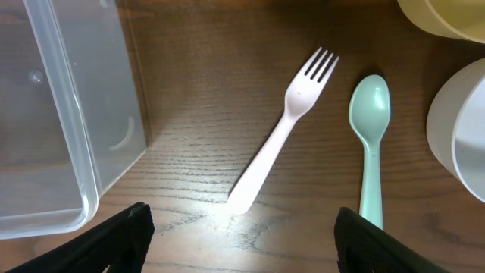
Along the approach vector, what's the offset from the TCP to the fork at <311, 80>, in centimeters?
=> 13.0 centimeters
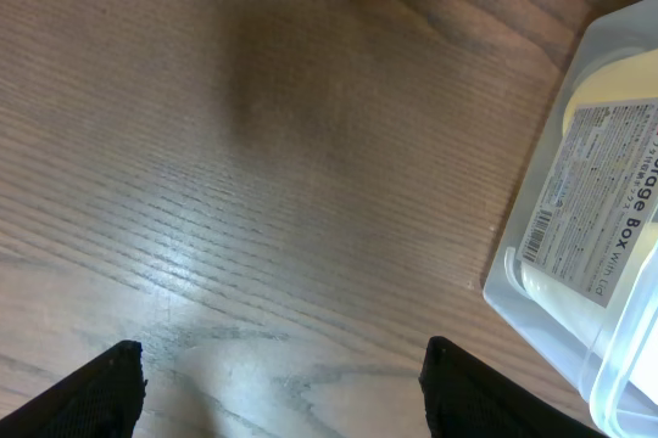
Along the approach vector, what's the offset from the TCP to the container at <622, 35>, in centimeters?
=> 14.1 centimeters
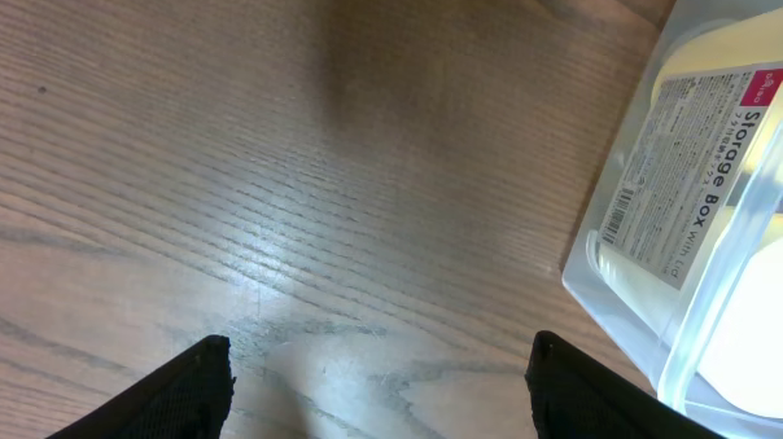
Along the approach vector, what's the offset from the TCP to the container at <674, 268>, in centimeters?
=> 5.2 centimeters
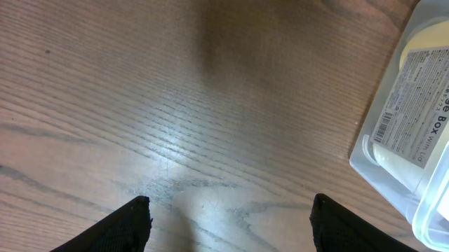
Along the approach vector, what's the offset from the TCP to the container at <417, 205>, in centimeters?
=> 4.0 centimeters
